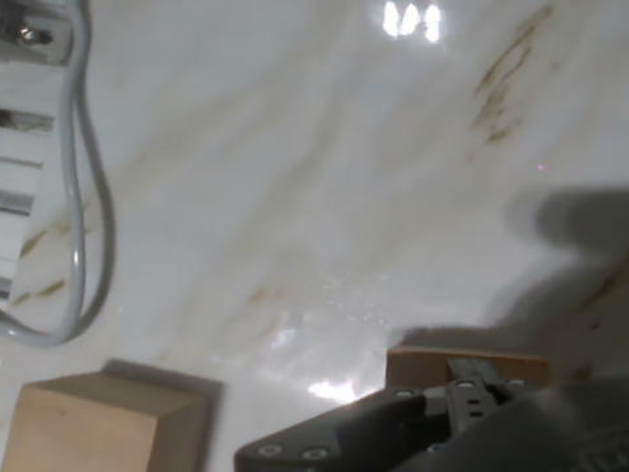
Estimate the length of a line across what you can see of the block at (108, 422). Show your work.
True span ≈ 8.1 cm
Endpoints: (12, 422), (207, 422)
Span in pixels = 207 - 12 = 195 px
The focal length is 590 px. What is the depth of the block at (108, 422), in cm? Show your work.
Distance from the camera = focal length × true span / span in pixels = 590 × 8.1 / 195 = 24.5 cm
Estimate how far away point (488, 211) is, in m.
0.285
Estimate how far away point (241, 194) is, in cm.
30.0
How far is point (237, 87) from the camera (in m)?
0.308
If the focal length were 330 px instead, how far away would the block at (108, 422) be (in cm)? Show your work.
Distance from the camera = focal length × true span / span in pixels = 330 × 8.1 / 195 = 13.7 cm
